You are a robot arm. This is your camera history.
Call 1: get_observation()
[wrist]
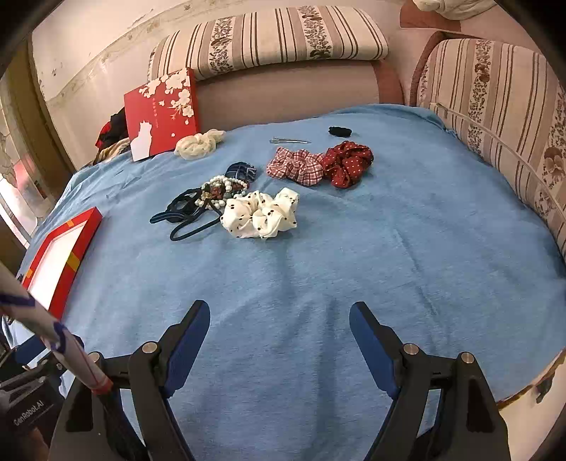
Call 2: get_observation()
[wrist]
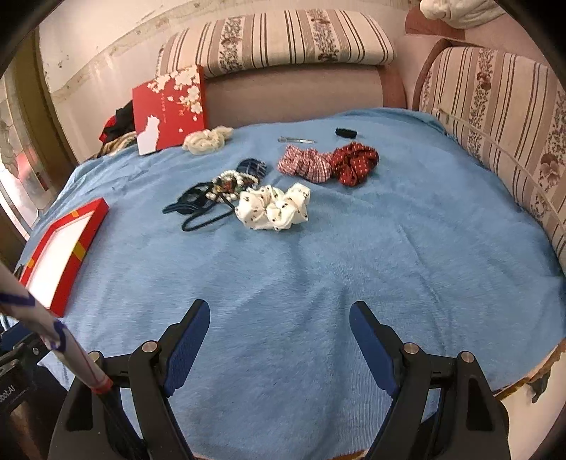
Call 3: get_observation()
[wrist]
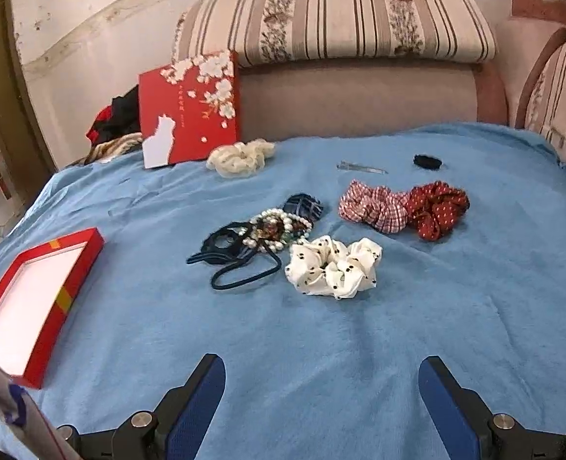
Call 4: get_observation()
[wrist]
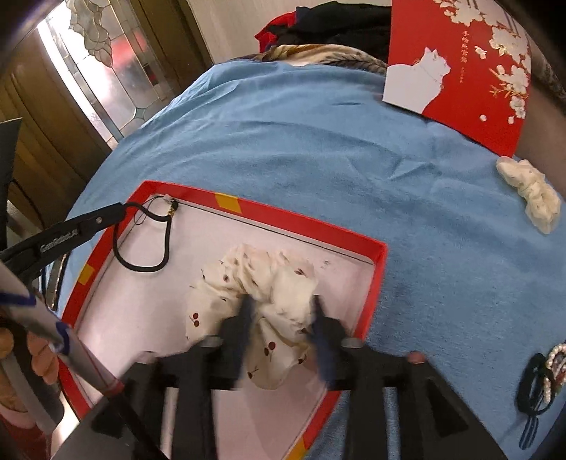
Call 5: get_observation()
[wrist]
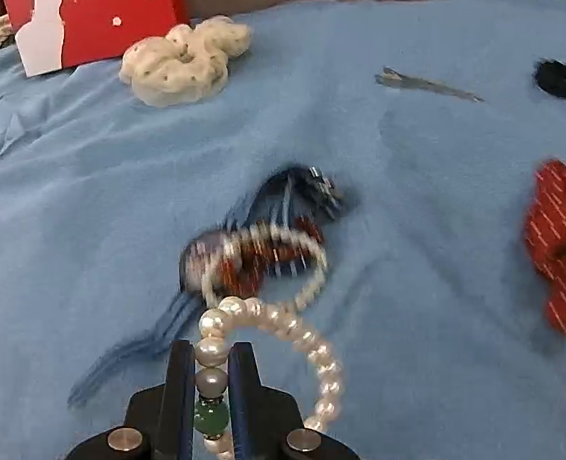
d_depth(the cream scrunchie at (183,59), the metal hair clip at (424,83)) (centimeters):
5.3
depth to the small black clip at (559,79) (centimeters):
25.4
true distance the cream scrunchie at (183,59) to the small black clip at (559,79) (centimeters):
30.6
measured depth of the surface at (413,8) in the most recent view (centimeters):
39.0
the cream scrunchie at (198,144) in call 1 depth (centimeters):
43.4
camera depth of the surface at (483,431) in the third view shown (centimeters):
5.2
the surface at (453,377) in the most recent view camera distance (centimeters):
18.1
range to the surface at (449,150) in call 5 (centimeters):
25.9
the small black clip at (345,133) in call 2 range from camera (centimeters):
39.0
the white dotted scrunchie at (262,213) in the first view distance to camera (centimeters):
23.1
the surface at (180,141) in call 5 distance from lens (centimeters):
31.6
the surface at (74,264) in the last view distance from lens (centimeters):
26.5
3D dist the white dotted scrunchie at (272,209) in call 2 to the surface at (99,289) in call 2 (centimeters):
26.3
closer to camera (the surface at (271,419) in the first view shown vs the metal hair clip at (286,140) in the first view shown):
surface at (271,419) in the first view shown
